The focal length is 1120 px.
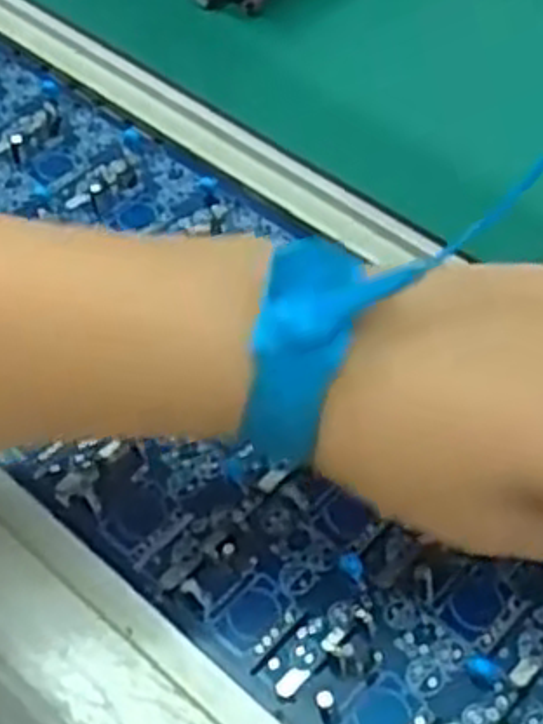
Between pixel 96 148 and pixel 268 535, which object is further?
pixel 96 148

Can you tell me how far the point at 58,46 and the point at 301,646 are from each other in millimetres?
300

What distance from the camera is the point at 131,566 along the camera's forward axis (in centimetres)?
35.4

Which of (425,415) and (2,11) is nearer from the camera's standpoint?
(425,415)

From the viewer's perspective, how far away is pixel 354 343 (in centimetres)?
28.2

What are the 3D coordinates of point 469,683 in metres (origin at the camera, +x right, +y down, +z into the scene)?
(0.056, 0.090, 0.320)

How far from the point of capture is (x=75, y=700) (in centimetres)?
31.8

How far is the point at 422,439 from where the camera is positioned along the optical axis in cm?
27.9

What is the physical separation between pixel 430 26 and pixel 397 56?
2.0 cm

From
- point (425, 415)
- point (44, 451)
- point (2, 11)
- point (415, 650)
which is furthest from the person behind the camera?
point (2, 11)

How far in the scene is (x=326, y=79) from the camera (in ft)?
1.619

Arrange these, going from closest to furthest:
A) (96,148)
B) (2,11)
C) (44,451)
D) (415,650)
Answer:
(415,650)
(44,451)
(96,148)
(2,11)

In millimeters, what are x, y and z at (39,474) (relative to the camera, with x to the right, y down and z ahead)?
(-76, 36, 379)

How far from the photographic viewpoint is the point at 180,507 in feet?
1.202

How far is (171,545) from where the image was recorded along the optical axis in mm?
357

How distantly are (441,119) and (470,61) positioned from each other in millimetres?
29

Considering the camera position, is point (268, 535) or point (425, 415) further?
point (268, 535)

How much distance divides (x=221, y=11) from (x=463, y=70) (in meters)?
0.113

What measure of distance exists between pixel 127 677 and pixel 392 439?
0.341 ft

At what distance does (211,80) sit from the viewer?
50.2cm

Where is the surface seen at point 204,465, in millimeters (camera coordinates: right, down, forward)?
(-22, 34, 374)

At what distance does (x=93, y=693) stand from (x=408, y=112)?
288mm

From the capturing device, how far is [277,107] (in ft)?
1.627
